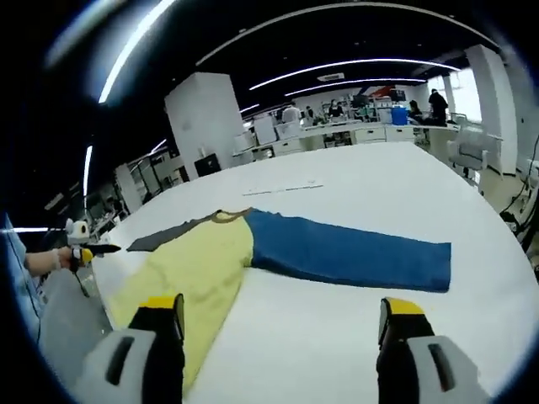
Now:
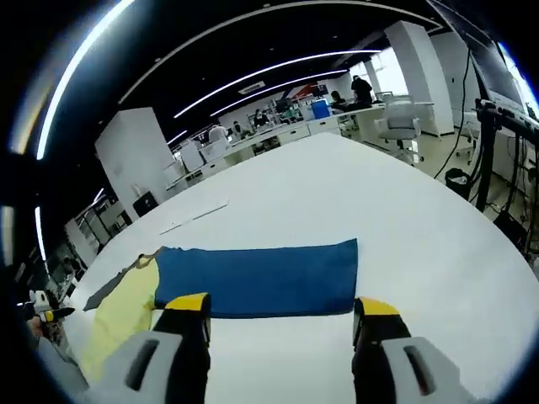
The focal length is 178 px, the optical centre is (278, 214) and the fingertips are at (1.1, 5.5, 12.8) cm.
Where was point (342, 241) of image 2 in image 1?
[440, 242]
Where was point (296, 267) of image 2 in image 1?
[408, 253]
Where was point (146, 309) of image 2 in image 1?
[238, 265]
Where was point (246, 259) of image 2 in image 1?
[357, 238]
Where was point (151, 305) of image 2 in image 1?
[244, 262]
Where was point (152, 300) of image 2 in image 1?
[248, 258]
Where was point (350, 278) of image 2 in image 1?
[446, 271]
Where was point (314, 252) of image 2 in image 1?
[420, 245]
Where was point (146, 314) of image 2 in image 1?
[237, 270]
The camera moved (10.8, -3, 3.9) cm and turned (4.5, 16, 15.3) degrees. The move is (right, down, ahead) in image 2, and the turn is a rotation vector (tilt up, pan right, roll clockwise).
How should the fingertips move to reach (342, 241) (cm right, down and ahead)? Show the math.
Match in image 1: (440, 242)
Lens distortion: too large to triangulate
Depth ~ 20.0 cm
Right of the camera ~ 7.5 cm
Down from the camera ~ 3.3 cm
From the fingertips = (right, down, depth) - fingertips = (7.5, 3.3, 20.0) - (1.1, 5.5, 12.8) = (6.4, -2.2, 7.2) cm
Between the fingers? no
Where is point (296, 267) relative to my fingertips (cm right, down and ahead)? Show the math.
Match in image 1: (408, 253)
Lens distortion: too large to triangulate
Depth ~ 19.5 cm
Right of the camera ~ 2.0 cm
Down from the camera ~ 6.0 cm
From the fingertips = (right, down, depth) - fingertips = (2.0, 6.0, 19.5) - (1.1, 5.5, 12.8) = (0.9, 0.5, 6.7) cm
Between the fingers? no
